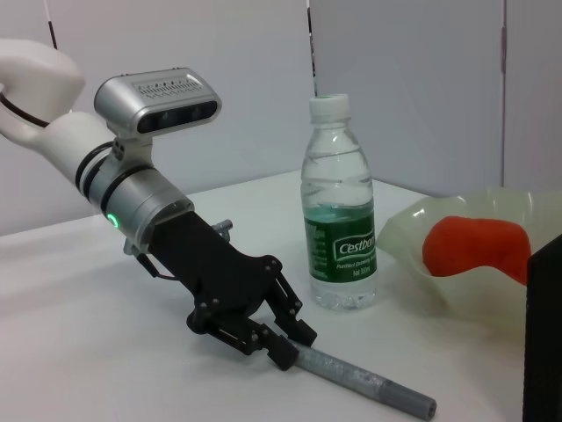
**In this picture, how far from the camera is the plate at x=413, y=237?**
~50 cm

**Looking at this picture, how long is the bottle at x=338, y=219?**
~18 cm

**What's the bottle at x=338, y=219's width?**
~6 cm

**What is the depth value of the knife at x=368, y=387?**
~34 cm

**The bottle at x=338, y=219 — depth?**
~42 cm

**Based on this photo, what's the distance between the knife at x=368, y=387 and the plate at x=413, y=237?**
~19 cm

